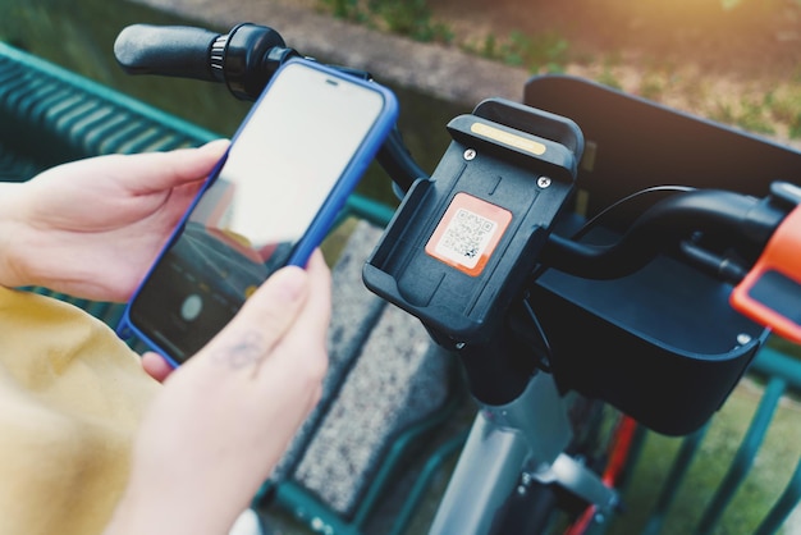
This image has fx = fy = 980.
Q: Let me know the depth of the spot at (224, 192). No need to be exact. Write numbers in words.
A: Fifty centimetres.
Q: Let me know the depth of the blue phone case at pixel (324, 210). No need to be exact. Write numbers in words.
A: Forty-four centimetres.
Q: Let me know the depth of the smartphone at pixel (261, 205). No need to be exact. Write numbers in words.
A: Forty-eight centimetres.
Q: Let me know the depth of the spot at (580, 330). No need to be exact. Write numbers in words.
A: Forty-eight centimetres.
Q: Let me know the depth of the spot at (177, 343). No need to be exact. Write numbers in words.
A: Forty-nine centimetres.
